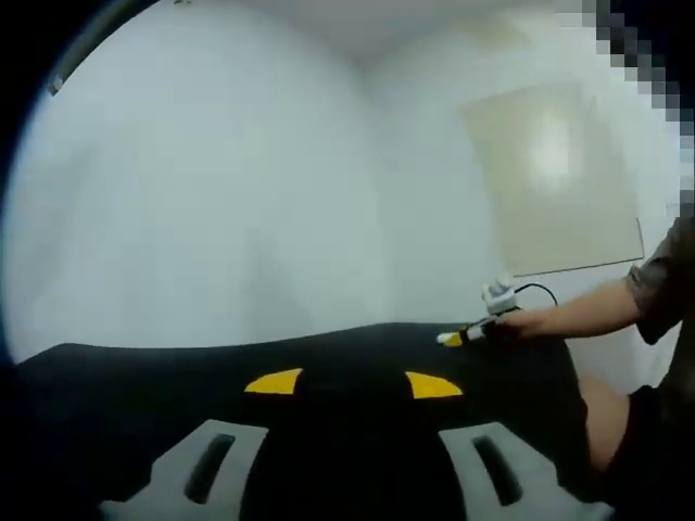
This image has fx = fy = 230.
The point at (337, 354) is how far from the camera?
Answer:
I'd say 45.0 cm.
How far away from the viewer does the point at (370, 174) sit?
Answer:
Estimated at 96.3 cm.
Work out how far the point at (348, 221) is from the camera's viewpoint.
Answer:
About 85.1 cm from the camera.
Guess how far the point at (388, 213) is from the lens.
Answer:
Close to 97.2 cm.
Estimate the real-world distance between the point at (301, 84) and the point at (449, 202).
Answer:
They're about 80.3 cm apart.
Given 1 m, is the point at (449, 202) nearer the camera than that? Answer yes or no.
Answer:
yes
